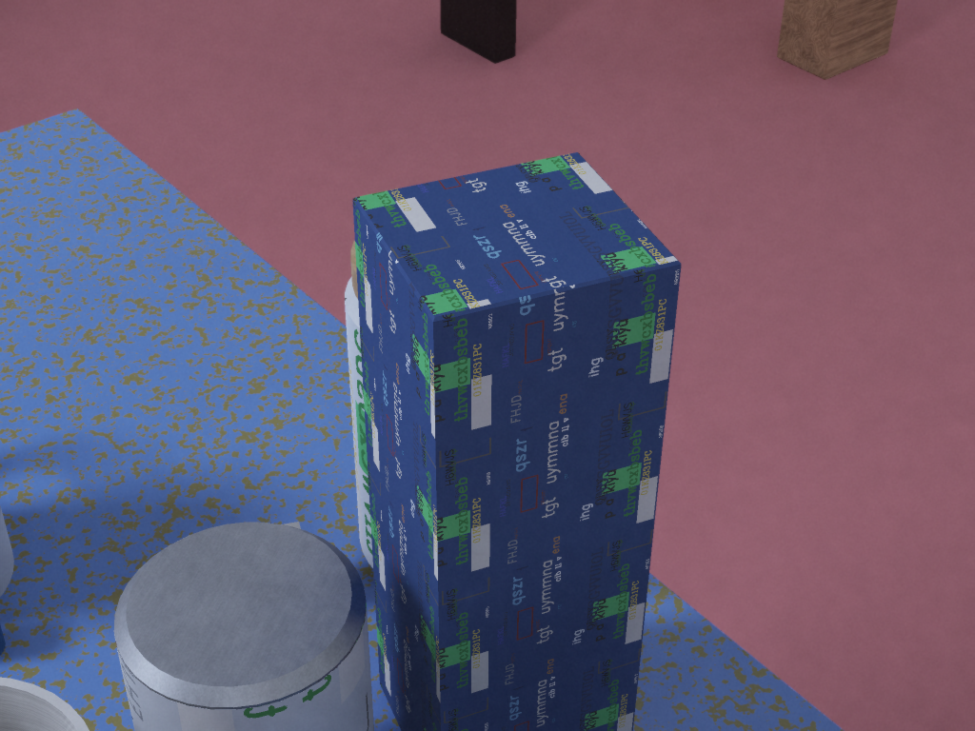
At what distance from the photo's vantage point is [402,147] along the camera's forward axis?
2.631 m

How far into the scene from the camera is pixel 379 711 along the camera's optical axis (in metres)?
0.544

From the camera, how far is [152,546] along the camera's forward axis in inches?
24.03

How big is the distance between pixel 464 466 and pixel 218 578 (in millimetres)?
89

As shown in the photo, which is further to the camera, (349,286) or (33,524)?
(33,524)

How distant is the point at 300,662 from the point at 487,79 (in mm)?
2503

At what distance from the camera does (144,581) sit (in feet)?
1.455

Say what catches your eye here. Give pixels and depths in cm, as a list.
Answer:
- box (512,444): 41.4 cm

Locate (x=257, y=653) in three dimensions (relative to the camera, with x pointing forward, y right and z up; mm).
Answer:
(421, -65, -82)

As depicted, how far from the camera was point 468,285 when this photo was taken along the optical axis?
38.9 centimetres

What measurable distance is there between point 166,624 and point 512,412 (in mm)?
120

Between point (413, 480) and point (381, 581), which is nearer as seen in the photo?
point (413, 480)

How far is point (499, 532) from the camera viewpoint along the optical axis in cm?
43.3

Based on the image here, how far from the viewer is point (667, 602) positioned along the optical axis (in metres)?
0.588

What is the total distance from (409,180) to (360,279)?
2.124 metres

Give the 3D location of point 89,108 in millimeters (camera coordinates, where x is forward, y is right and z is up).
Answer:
(2735, -734, 473)

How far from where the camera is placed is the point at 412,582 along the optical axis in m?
0.465

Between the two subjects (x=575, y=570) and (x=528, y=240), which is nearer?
(x=528, y=240)
